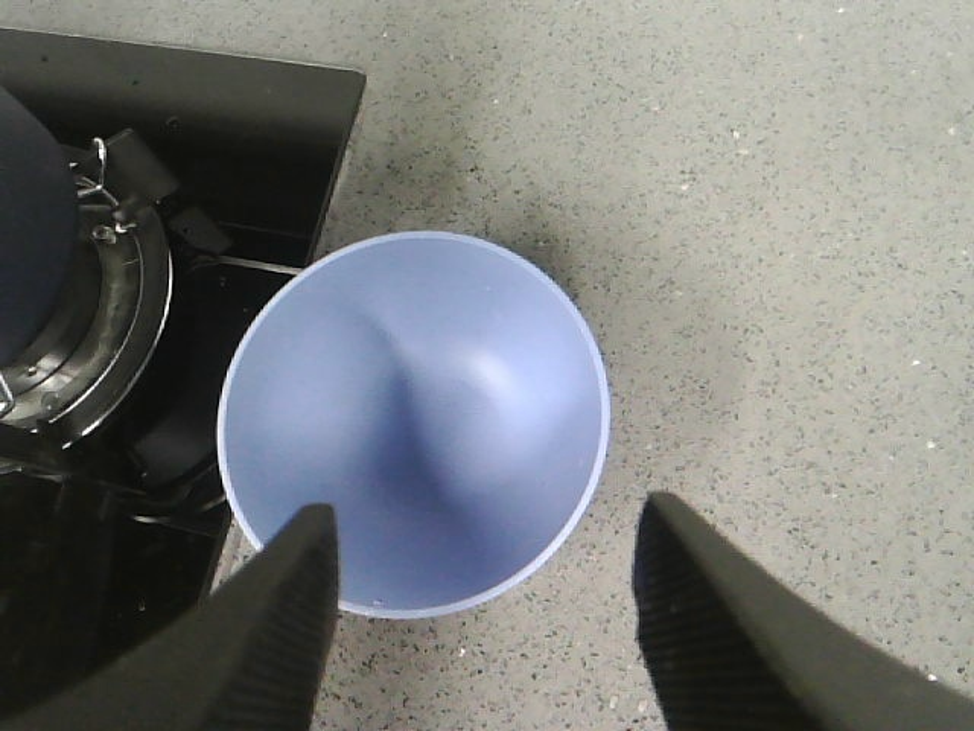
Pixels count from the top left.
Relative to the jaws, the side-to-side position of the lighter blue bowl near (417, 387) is three centimetres to the left.
